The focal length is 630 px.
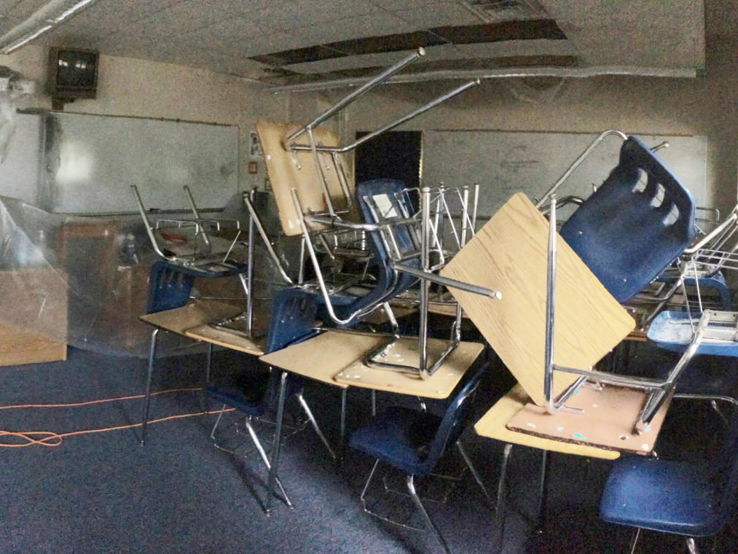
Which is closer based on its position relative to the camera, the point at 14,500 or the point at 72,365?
the point at 14,500

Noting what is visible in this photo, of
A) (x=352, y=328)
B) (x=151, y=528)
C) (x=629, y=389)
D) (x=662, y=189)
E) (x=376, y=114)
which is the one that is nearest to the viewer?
(x=662, y=189)

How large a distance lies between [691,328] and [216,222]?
2.98m

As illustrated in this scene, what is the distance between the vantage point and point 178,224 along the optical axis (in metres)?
4.85

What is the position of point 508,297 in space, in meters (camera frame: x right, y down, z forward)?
(0.37, 0.06, 1.66)

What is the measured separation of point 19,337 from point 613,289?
4191 millimetres

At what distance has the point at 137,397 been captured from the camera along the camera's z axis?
382cm

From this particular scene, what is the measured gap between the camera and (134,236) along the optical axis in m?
4.71

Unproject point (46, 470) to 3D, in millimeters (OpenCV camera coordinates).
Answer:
(-1396, 843, 2892)

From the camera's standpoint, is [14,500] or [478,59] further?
[478,59]

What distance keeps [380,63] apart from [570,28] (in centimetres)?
196

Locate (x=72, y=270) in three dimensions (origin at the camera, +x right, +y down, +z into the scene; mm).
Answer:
(-1944, -46, 4371)

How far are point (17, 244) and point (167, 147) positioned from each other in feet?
6.81

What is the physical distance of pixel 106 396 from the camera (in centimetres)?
384

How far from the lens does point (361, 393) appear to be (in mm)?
3770

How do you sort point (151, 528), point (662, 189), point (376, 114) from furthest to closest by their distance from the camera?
point (376, 114) > point (151, 528) > point (662, 189)

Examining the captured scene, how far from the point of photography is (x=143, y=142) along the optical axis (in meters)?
5.94

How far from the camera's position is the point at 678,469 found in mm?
1827

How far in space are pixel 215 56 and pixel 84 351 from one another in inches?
109

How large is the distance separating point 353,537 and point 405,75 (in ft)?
14.1

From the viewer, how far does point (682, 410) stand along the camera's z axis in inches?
136

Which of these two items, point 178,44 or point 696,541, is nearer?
point 696,541

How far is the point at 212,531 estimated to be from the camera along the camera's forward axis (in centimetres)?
239
